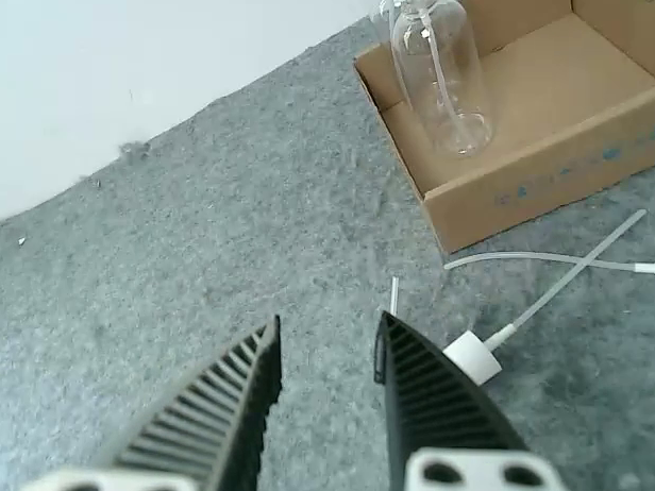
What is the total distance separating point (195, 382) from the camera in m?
0.099

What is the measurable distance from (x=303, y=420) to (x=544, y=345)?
124 millimetres

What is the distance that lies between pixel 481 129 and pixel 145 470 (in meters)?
0.286

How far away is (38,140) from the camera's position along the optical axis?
50.4 cm

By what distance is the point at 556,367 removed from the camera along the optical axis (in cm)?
20.7

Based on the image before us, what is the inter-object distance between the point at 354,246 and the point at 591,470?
0.534 feet

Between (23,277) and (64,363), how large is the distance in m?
0.150

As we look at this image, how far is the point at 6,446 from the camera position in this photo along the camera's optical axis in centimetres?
36.2

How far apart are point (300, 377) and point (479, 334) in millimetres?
98

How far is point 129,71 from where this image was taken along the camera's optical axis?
46.8 cm

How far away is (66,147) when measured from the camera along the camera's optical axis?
0.513 m

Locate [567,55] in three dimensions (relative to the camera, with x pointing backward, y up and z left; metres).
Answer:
(-0.314, 0.124, -0.157)

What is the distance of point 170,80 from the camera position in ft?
1.579

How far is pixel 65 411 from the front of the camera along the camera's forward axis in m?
0.351

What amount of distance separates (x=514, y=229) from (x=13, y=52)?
1.504 ft

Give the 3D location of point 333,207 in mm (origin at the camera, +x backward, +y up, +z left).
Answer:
(-320, 25, -4)

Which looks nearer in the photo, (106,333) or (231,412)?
(231,412)

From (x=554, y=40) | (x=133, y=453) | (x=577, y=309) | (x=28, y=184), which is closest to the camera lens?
(x=133, y=453)

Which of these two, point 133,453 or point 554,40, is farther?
point 554,40

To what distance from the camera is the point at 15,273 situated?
490mm

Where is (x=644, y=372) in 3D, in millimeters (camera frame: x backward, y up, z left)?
(-192, -51, -127)

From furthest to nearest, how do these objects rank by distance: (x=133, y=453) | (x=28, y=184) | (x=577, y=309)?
(x=28, y=184) → (x=577, y=309) → (x=133, y=453)

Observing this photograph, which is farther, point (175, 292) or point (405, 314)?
point (175, 292)
